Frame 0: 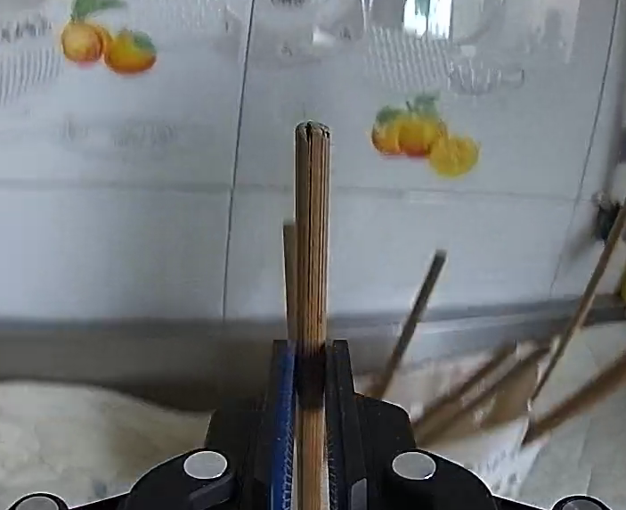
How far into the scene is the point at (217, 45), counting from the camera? 0.342 m
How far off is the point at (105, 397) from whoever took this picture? 0.389 m
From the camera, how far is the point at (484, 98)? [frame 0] 0.418 m
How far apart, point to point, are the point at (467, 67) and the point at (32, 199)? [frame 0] 0.341 m
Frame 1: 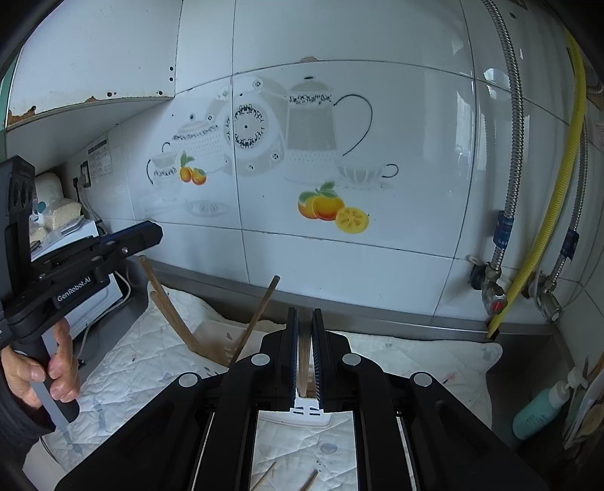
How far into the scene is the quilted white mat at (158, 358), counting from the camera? 0.377 m
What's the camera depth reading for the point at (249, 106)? 0.271 m
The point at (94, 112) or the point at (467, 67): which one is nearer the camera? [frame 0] the point at (94, 112)
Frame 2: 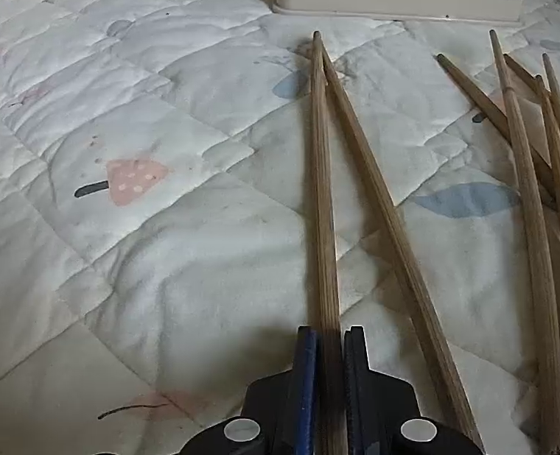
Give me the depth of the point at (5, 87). 0.235 m
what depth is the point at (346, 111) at 0.196 m
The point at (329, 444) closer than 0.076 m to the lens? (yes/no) no
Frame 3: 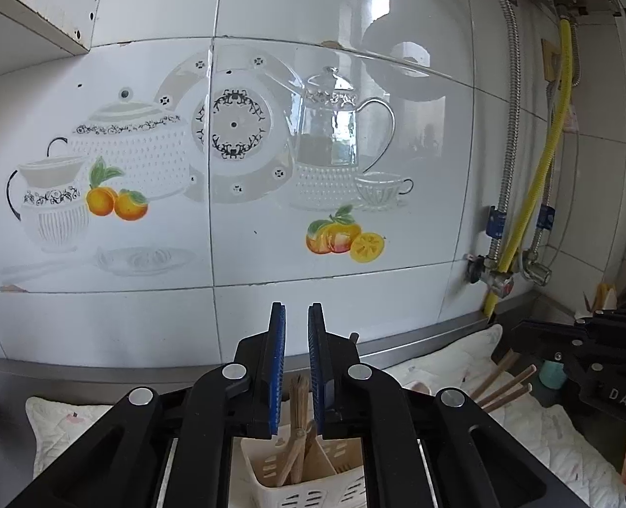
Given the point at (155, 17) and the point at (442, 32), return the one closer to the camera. the point at (155, 17)
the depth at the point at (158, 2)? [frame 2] 0.304 m
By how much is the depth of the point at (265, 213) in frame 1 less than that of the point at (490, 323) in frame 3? 0.139 m
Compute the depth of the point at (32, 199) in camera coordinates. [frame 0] 0.349 m
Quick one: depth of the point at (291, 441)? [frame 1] 0.261 m
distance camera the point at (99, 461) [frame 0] 0.395 m
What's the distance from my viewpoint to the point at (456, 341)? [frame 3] 0.446 m
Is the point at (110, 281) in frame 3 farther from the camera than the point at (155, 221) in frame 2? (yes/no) yes
